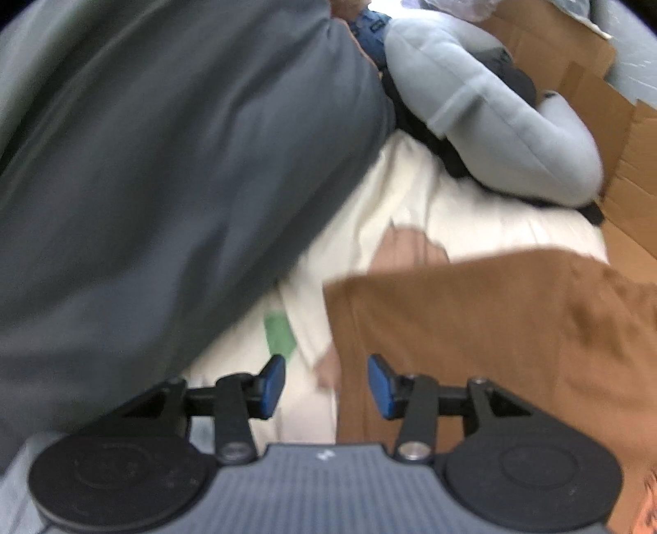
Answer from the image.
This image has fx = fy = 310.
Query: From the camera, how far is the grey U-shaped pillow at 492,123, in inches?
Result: about 7.4 inches
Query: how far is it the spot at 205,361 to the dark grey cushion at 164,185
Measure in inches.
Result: about 6.2 inches
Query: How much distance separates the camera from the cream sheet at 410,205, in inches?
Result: about 9.9 inches
